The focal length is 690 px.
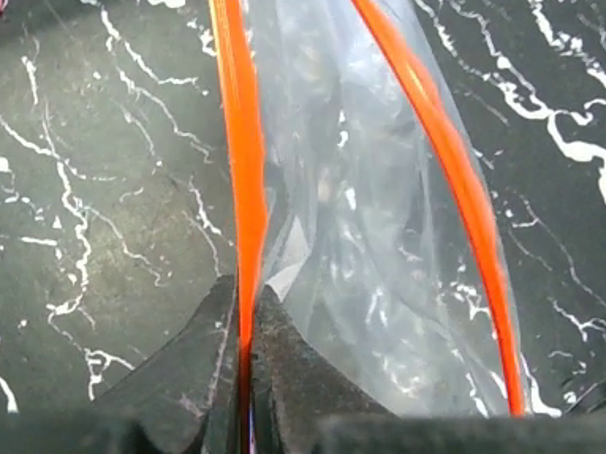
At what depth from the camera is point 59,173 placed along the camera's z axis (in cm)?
34.6

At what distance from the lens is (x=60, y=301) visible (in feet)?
1.098

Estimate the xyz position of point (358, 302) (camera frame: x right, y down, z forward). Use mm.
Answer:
(29, 41, 375)

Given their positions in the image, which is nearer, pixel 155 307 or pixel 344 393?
pixel 344 393

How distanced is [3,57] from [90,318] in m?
0.147

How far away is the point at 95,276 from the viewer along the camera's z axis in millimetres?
341

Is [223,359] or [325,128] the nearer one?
[223,359]

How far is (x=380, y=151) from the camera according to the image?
381mm

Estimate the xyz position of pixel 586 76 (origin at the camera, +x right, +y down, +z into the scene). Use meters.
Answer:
(0.174, -0.093, 0.431)

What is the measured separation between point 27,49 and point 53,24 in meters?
0.020

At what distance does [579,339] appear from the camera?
39.5 centimetres

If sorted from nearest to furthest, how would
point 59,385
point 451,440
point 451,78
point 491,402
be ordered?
point 451,440, point 59,385, point 491,402, point 451,78

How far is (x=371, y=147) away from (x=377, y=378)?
0.125 meters

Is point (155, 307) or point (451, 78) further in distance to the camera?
point (451, 78)

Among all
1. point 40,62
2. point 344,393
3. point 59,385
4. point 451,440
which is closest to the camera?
point 451,440

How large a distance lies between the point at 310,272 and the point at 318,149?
6.7 centimetres

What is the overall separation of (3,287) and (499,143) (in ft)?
0.935

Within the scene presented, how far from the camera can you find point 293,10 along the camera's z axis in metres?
0.370

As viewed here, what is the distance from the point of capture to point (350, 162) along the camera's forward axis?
14.84 inches

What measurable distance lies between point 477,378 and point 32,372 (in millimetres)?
235

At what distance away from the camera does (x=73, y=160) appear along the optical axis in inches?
13.75

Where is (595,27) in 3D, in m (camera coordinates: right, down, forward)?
(0.184, -0.126, 0.439)

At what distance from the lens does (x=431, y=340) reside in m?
0.381
